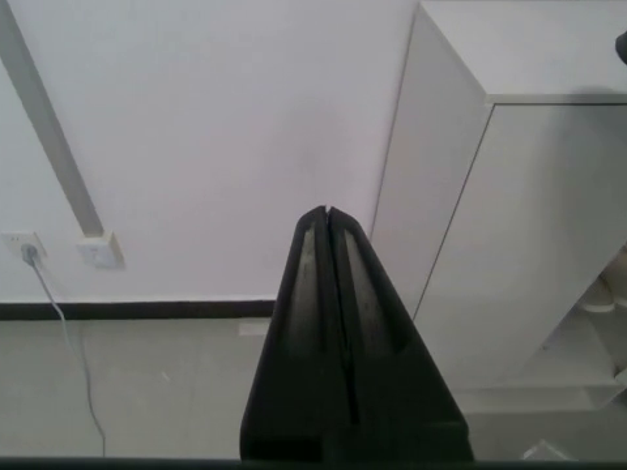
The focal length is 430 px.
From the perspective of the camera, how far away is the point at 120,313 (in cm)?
111.5

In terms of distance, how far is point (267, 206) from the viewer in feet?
2.93

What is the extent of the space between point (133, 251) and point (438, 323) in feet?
2.21

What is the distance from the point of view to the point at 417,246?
655 mm

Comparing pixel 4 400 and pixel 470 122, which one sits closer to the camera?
pixel 470 122

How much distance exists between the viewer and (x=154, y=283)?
1051mm

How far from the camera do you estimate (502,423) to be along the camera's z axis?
1.04m

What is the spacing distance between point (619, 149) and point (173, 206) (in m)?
0.74

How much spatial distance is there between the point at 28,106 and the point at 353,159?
56.3 cm

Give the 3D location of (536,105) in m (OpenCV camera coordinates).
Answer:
(0.214, -0.125, 0.425)

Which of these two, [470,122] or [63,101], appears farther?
[63,101]

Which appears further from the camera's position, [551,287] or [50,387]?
[50,387]

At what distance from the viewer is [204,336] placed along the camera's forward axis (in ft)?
3.67

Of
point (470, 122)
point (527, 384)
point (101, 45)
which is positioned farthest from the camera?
point (527, 384)

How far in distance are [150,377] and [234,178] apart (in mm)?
569

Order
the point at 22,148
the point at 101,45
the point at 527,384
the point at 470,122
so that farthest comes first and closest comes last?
1. the point at 527,384
2. the point at 22,148
3. the point at 101,45
4. the point at 470,122

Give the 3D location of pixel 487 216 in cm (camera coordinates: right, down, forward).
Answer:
(20.8, -2.3, 52.6)

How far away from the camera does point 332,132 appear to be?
777mm

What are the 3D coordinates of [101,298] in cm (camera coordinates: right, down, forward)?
(-55.1, 16.4, 107.9)

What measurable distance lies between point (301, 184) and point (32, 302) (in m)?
0.79

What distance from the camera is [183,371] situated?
105.8 centimetres

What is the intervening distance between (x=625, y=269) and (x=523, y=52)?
59.6 centimetres

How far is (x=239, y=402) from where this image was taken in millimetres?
1018
